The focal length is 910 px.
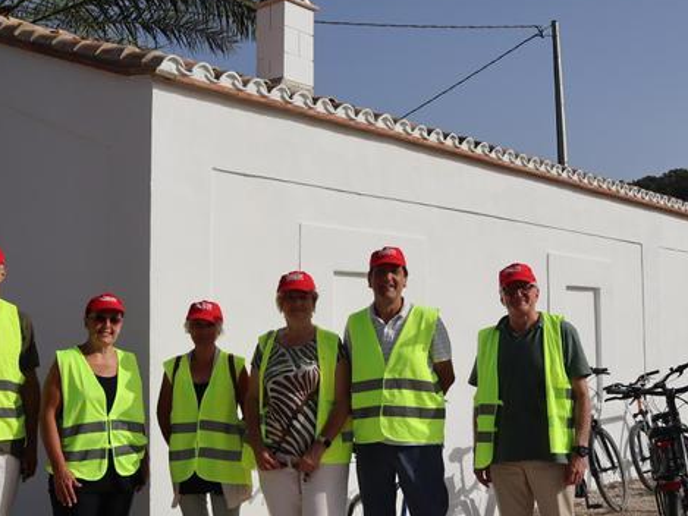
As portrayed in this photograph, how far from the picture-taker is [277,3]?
8979 millimetres

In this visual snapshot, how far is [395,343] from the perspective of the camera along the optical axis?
4688 millimetres

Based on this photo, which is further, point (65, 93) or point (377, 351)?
point (65, 93)

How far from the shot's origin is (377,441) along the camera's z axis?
4641 millimetres

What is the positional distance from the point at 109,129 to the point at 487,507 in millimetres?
4757

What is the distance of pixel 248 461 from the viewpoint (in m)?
5.00

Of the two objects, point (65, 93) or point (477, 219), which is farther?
point (477, 219)

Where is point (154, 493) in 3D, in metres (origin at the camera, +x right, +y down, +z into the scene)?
(-1.17, 1.47, 5.77)

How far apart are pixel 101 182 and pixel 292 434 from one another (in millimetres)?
2621

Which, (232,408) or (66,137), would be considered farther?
(66,137)

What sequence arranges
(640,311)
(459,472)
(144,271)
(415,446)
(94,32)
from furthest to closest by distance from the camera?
(94,32), (640,311), (459,472), (144,271), (415,446)

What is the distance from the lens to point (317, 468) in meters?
4.65

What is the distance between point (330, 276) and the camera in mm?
7043

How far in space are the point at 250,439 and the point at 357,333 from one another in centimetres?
78

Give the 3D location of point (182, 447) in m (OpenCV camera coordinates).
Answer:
(-0.87, 1.03, 5.01)

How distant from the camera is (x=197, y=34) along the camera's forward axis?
12.8m

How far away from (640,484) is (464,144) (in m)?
4.27

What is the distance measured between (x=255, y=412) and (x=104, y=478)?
0.82 metres

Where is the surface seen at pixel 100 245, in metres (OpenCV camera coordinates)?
(-1.64, -0.08, 6.30)

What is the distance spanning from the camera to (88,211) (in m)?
6.46

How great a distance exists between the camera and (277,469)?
470 cm

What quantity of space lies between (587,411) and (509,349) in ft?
1.67

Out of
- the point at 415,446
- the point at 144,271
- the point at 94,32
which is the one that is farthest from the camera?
the point at 94,32
